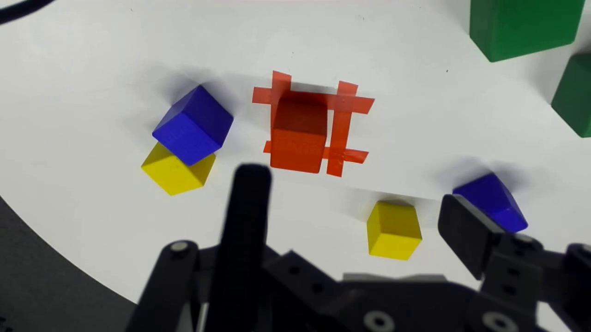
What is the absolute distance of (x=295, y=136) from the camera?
0.912 feet

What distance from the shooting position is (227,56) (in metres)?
0.292

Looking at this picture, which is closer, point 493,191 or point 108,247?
point 493,191

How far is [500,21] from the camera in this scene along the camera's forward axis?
20.1 cm

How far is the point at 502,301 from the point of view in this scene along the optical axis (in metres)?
0.075

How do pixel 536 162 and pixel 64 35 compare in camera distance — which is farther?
pixel 536 162

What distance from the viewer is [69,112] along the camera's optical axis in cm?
35.9

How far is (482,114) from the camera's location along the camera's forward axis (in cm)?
30.5

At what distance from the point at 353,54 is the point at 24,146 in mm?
424

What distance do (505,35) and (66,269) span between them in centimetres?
196.6

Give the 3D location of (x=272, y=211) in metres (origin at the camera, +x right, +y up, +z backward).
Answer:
(-0.025, -0.064, -0.439)

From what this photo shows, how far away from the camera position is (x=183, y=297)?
0.278 feet

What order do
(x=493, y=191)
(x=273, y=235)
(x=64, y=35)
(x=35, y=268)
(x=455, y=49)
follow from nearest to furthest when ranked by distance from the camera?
(x=455, y=49)
(x=64, y=35)
(x=493, y=191)
(x=273, y=235)
(x=35, y=268)

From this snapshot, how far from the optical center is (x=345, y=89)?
0.992ft

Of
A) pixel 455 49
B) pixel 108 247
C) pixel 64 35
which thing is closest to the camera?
pixel 455 49

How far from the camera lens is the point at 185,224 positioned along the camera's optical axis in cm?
48.5

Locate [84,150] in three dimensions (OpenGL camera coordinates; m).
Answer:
(-0.260, 0.020, -0.398)

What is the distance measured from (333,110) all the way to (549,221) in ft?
1.039

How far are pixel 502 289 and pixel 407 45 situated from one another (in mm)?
233

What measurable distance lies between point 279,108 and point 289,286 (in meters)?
0.239

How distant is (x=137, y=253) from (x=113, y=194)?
15.9 cm

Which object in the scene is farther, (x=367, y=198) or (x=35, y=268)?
(x=35, y=268)

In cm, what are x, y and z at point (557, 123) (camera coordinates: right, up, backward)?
(25.6, 4.0, -30.3)
